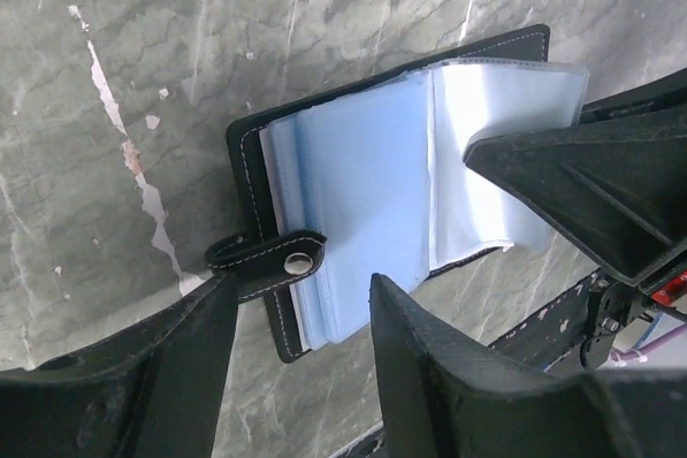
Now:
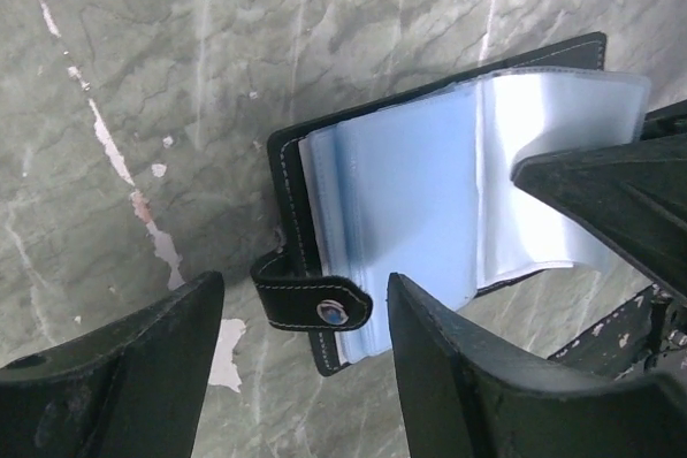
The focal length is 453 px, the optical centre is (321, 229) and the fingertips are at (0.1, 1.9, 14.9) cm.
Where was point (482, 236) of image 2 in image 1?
[434, 220]
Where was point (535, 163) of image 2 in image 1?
[486, 144]
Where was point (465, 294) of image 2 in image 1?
[417, 275]
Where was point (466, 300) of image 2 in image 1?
[418, 282]
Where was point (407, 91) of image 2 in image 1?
[386, 72]
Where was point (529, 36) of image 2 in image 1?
[503, 28]
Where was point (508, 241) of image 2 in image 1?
[457, 224]
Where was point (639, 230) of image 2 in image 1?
[576, 209]
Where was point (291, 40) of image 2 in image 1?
[289, 6]
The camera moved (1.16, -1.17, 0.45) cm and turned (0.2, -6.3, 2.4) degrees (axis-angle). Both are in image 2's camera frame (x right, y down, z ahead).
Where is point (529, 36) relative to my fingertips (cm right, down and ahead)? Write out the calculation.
Same point in image 1: (503, 28)
Lens distortion: small
Corrected for the turn = (503, 28) rotated by (-0.2, 6.3, -2.4) degrees = (554, 11)
Parallax in x = 554 - 529 = 25 px
Pixels from centre = 554 - 321 = 233 px
Depth = (focal length * move right - pixels from centre * move ahead) / parallax = (453 * 1.16 - 233 * 0.45) / 25 = (525.48 - 104.85) / 25 = 420.63 / 25 = 16.8 cm
Right of the camera ~ 7.9 cm
Down from the camera ~ -7.3 cm
Offset = (right, down, depth) - fingertips = (7.9, -7.3, 16.8) - (0.1, 1.9, 14.9) = (7.8, -9.2, 1.9) cm
If I closed now, would that point be between the fingertips? no
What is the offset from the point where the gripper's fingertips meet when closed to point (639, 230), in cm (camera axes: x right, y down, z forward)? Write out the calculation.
Same point in image 1: (576, 209)
Lens distortion: small
Corrected for the turn = (576, 209) rotated by (-0.2, 6.3, -2.4) degrees = (645, 197)
Parallax in y = 197 - 230 = -33 px
Pixels from centre = 197 - 229 = -32 px
Depth = (focal length * move down - pixels from centre * move ahead) / parallax = (453 * (-1.17) - (-32) * 0.45) / (-33) = (-530.01 - (-14.4)) / (-33) = -515.61 / (-33) = 15.6 cm
Right of the camera ~ 11.1 cm
Down from the camera ~ 0.0 cm
Offset = (right, down, depth) - fingertips = (11.1, 0.0, 15.6) - (0.1, 1.9, 14.9) = (11.0, -1.9, 0.7) cm
If I closed now, would that point be between the fingertips? no
